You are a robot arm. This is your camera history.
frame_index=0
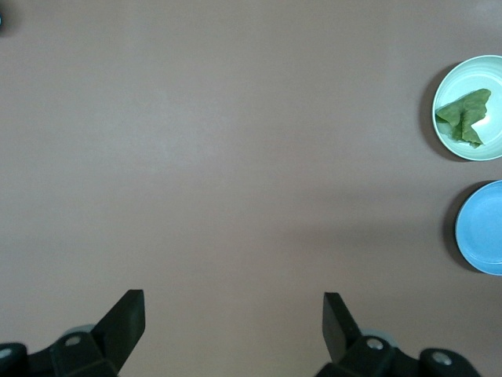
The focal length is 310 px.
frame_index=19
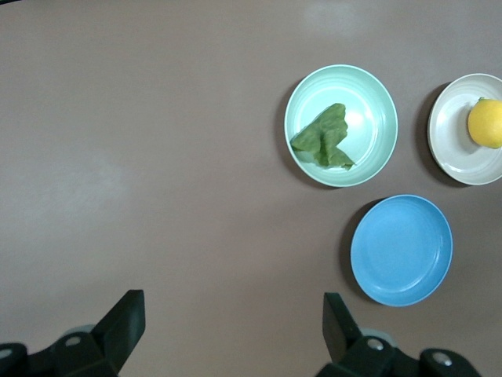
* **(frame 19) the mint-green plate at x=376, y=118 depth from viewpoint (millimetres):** 526
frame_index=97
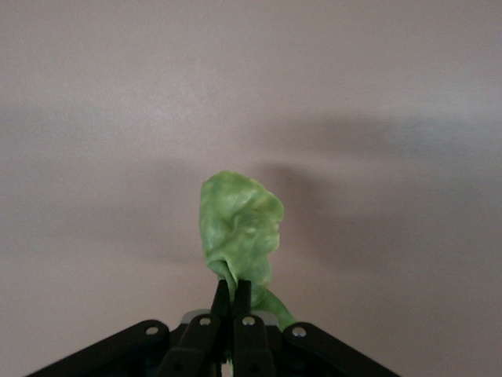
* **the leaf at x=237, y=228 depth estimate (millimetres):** 161
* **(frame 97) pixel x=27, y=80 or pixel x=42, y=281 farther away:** pixel x=42, y=281
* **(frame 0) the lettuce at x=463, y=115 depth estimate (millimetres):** 586
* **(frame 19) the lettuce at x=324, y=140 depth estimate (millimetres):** 498
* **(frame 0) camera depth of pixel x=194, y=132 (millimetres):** 617
